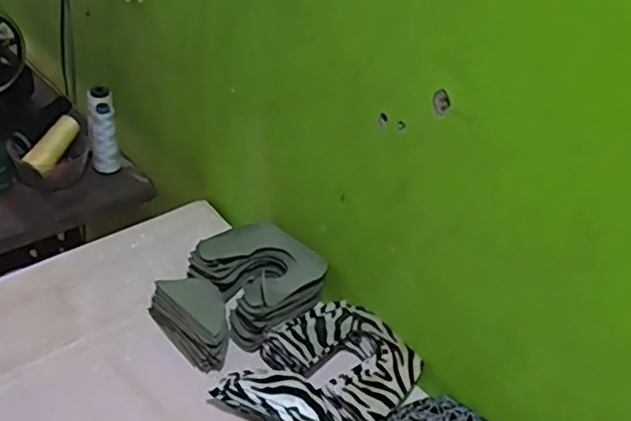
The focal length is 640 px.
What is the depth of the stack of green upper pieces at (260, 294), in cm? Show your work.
Edges: (230, 336), (327, 263)
True size ≈ 16.1 cm
Size in pixels = √((327 − 230)² + (336 − 263)²) = 121 px
Depth = focal length × true size ÷ size in pixels = 640 × 16.1 ÷ 121 = 85.2 cm
